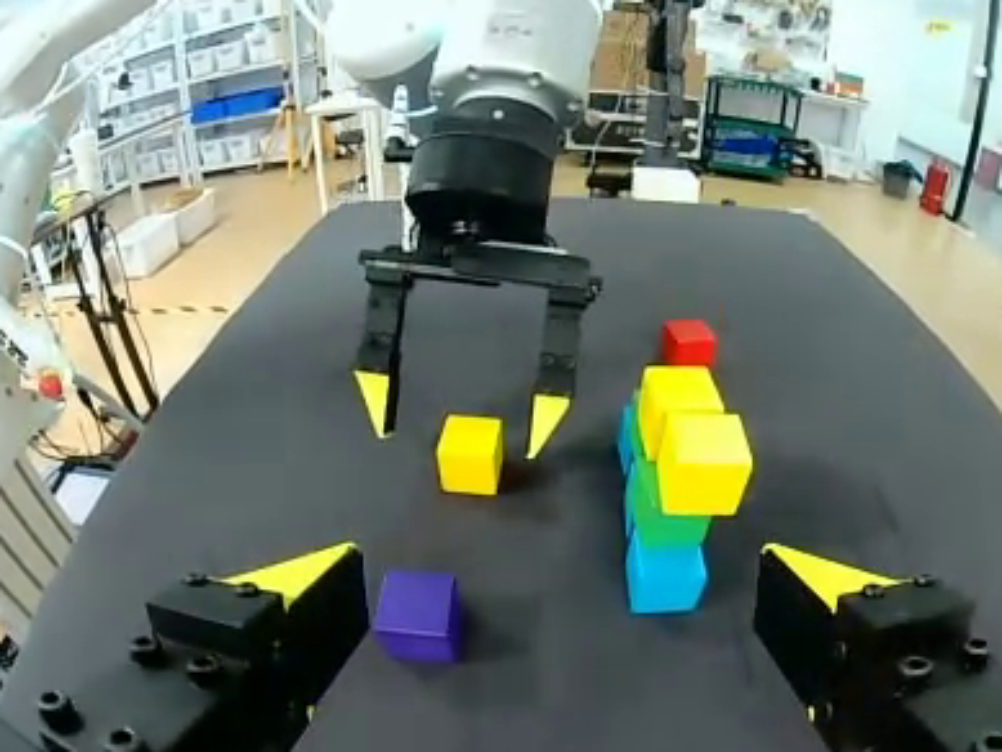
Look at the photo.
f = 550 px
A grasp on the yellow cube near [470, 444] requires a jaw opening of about 34 millimeters.
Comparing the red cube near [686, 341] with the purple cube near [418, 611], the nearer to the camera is the purple cube.
